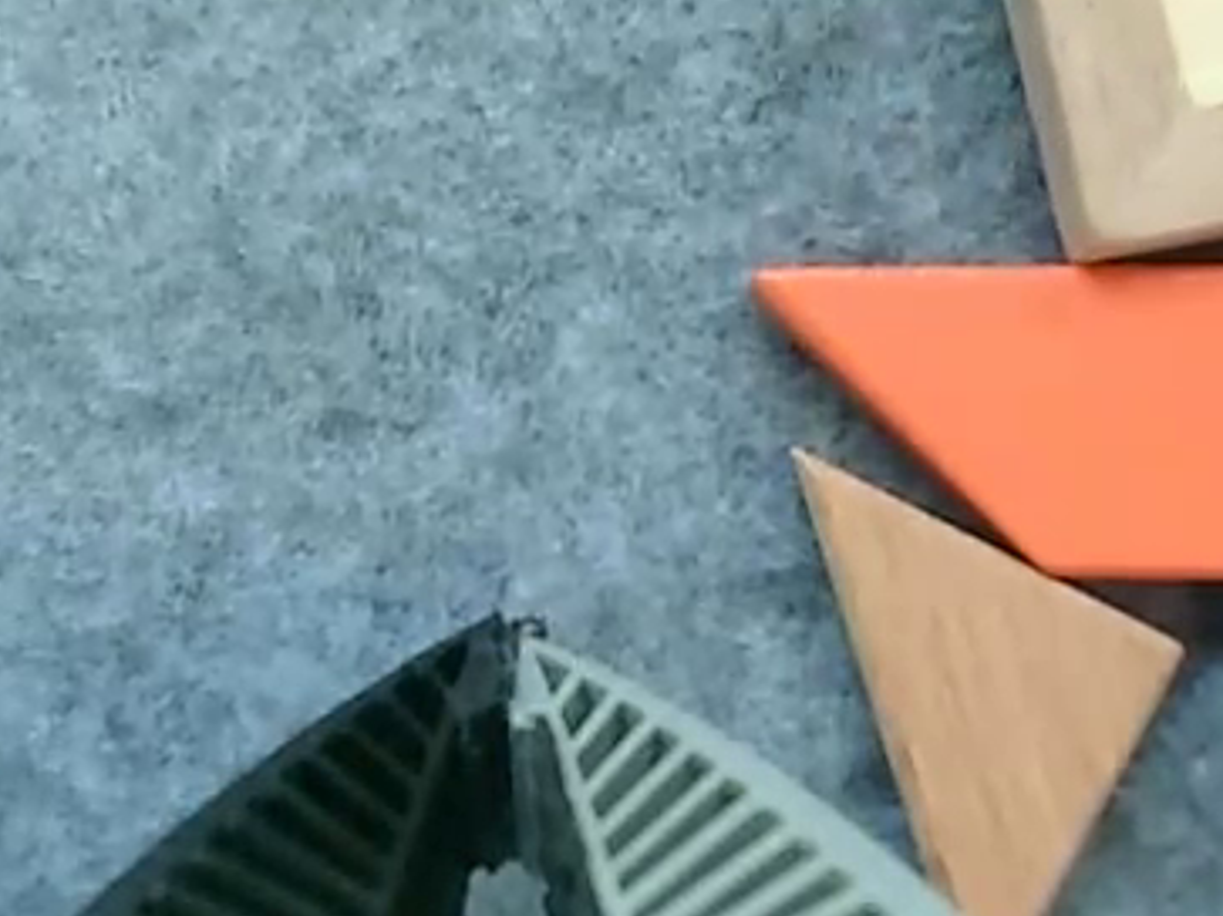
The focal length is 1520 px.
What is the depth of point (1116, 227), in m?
0.12
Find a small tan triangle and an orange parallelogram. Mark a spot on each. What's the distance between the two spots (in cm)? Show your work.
Small tan triangle: at (1012, 688), depth ≈ 12.0 cm
Orange parallelogram: at (1140, 419), depth ≈ 12.0 cm
Gap in the image plane ≈ 2.4 cm
Depth gap = 12.0 - 12.0 = 0.0 cm
Straight-line distance = √(gap in the image plane² + depth gap²) = √(2.4² + 0.0²) = 2.4 cm
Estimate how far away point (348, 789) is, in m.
0.11
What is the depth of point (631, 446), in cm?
13.4
